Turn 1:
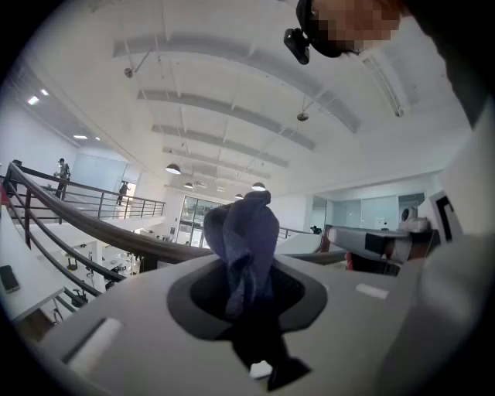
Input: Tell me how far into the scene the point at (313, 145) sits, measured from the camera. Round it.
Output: Somewhere near 9 ft.
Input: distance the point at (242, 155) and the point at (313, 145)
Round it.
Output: About 7 ft.
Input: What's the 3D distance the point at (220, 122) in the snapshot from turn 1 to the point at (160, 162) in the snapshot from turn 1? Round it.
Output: Straight line: 10 ft.
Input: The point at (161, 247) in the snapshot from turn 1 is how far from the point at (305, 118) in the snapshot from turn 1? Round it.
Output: It comes to 6 ft.
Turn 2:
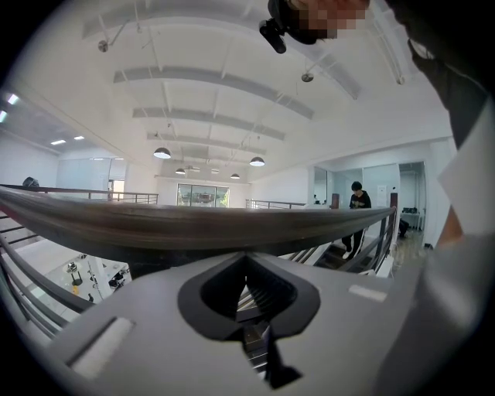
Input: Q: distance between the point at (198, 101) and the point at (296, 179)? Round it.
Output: Best guess: 10 ft.
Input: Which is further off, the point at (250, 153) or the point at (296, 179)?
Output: That's the point at (250, 153).
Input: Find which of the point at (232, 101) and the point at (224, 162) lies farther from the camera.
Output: Probably the point at (224, 162).
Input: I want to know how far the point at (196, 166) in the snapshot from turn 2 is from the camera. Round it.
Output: Approximately 17 ft.
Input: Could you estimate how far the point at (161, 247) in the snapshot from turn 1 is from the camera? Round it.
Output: Looks like 1 ft.
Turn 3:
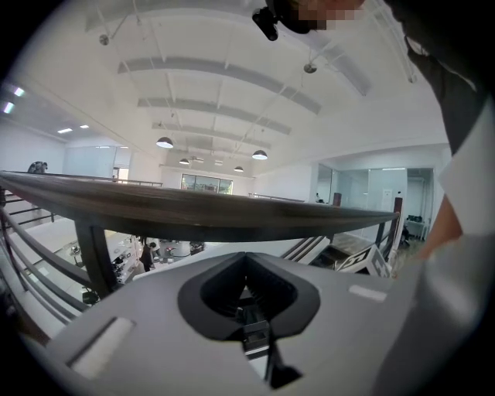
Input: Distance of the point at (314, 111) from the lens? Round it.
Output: 7 ft, roughly.
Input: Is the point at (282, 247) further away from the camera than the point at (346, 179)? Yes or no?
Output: No
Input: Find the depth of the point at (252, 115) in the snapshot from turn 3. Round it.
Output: About 9 ft.
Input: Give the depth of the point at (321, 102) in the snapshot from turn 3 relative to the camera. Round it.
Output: It's roughly 6 ft from the lens.
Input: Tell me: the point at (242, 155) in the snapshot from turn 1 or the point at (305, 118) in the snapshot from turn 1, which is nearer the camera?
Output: I'd say the point at (305, 118) in the snapshot from turn 1.
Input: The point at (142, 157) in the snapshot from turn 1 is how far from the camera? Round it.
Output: Maybe 9 ft.
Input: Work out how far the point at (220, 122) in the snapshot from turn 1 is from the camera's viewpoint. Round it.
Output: 8 ft, roughly.
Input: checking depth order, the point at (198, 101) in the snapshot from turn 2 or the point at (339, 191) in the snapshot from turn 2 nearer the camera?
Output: The point at (198, 101) in the snapshot from turn 2, I think.
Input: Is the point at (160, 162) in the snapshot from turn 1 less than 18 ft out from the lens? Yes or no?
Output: Yes
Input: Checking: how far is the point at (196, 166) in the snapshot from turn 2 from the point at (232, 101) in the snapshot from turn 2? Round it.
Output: About 12 ft.
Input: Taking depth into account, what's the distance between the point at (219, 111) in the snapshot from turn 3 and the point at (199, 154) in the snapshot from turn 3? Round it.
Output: 9 ft or so.
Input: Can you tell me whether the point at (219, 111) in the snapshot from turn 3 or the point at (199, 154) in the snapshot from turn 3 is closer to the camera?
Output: That would be the point at (219, 111) in the snapshot from turn 3.
